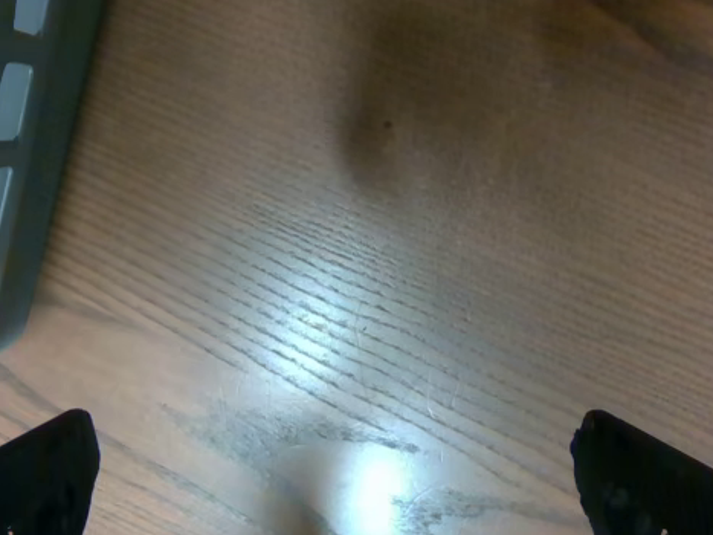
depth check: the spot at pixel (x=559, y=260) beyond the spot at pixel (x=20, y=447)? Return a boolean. true
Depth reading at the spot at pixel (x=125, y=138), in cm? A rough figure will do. 21 centimeters
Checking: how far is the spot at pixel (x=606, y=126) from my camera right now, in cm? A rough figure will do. 19 centimeters
